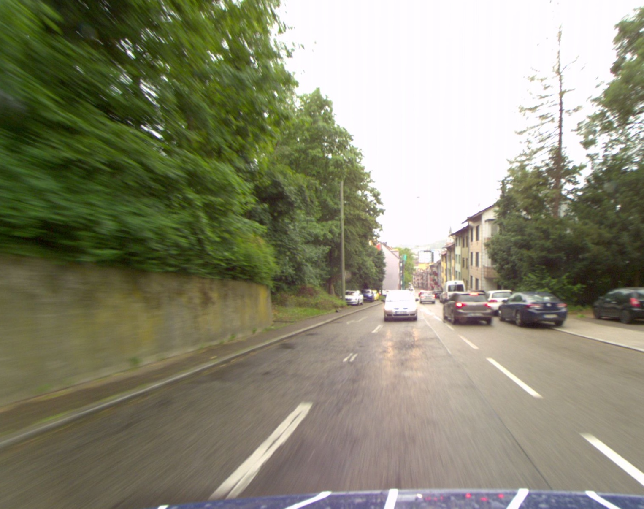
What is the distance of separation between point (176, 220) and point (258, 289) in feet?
18.3

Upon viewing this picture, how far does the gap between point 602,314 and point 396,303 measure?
945 centimetres

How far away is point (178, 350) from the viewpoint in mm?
9698

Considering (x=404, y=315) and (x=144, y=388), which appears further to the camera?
(x=404, y=315)

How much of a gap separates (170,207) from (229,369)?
13.8 feet

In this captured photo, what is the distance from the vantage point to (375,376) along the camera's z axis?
7157 mm

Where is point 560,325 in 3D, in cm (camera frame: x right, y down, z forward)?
(973, 282, 1388)

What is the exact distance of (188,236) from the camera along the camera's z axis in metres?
9.51

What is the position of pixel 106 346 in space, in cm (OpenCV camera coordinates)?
(-379, 173, 775)

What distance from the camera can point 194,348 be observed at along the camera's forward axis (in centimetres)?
1032

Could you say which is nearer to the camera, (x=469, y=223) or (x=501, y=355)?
(x=501, y=355)

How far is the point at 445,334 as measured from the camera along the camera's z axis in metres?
13.1

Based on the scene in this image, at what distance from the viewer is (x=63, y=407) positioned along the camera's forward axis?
6278 mm

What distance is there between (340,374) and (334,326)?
35.2 ft

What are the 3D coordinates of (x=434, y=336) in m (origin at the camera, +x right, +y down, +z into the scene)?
(3.97, 2.82, 12.61)

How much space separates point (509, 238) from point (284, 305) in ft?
54.1

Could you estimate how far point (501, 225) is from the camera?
1125 inches

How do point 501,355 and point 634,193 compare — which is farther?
point 634,193

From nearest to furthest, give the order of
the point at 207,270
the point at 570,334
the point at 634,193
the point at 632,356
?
the point at 632,356 < the point at 207,270 < the point at 570,334 < the point at 634,193

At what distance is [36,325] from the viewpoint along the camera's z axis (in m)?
6.56

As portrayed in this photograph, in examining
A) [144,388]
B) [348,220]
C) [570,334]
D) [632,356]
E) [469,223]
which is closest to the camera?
[144,388]

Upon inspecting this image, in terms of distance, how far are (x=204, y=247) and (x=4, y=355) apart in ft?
15.0

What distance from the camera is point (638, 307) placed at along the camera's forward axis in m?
12.7
